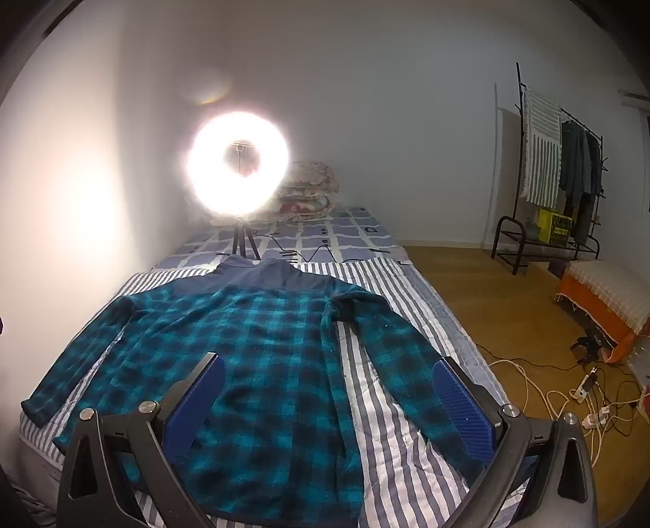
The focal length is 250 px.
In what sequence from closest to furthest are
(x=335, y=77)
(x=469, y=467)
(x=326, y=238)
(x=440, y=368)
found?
1. (x=440, y=368)
2. (x=469, y=467)
3. (x=326, y=238)
4. (x=335, y=77)

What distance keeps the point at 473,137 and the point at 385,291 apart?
1.809 metres

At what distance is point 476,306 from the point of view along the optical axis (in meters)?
1.126

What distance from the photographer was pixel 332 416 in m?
0.304

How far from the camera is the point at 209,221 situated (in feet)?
4.104

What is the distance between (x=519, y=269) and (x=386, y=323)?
1.789 meters

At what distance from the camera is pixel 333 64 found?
4.132ft

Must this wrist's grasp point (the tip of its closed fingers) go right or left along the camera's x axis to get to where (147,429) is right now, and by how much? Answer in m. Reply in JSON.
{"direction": "left", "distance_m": 0.056}

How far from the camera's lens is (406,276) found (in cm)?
70.3

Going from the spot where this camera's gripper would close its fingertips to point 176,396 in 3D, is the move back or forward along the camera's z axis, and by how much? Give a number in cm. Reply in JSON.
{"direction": "back", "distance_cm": 5.5}

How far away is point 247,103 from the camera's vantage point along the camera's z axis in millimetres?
1359

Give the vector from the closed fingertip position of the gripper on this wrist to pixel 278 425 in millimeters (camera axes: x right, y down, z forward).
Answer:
(-59, 155, 161)

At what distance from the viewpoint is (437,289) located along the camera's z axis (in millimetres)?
1279

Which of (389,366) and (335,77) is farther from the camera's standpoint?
(335,77)

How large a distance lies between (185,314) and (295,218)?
881 millimetres

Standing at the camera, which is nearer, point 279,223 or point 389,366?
point 389,366

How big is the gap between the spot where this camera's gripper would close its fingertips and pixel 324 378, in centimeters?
26.0

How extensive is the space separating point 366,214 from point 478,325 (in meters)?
0.894

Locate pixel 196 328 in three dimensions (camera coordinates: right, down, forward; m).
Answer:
(-0.261, 0.099, 0.471)

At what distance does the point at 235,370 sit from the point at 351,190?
5.233ft

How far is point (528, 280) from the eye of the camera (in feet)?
4.603

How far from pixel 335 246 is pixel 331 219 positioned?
1.366 ft

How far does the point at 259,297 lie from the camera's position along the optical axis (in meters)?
0.584

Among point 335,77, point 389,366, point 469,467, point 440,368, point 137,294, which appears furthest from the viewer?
point 335,77

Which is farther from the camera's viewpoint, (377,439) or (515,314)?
(515,314)

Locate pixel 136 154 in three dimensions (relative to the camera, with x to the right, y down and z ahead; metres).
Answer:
(-0.662, -0.449, 0.625)

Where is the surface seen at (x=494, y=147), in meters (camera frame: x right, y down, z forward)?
(1.450, -1.126, 1.534)
